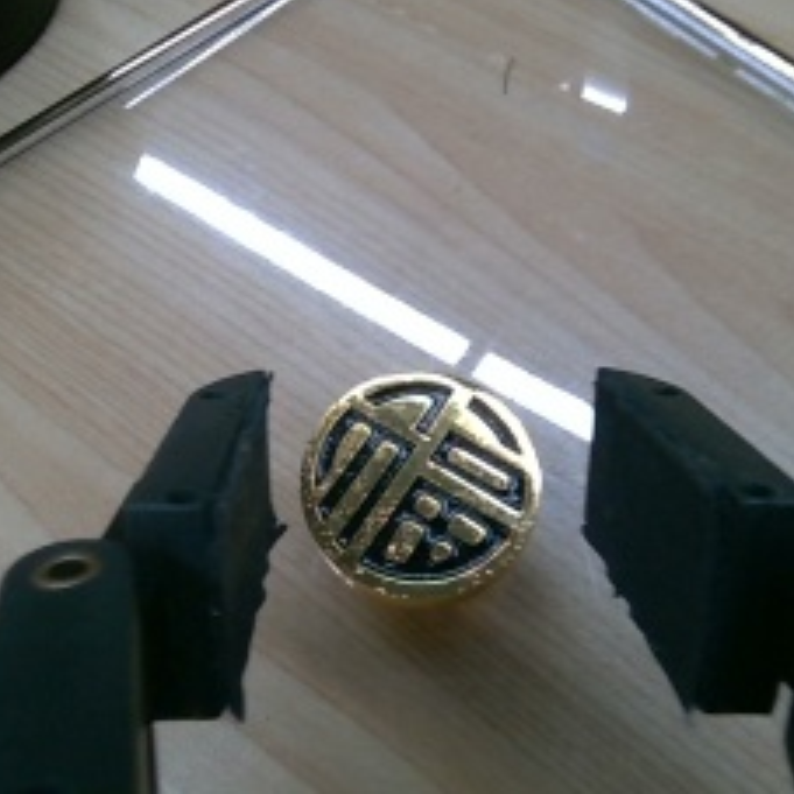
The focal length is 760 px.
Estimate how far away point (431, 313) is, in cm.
14.8
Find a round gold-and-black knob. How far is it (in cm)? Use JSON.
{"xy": [421, 487], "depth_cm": 10.5}
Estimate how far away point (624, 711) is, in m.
0.116
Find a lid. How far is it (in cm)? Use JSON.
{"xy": [708, 180], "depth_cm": 15.7}
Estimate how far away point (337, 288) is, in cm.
15.1
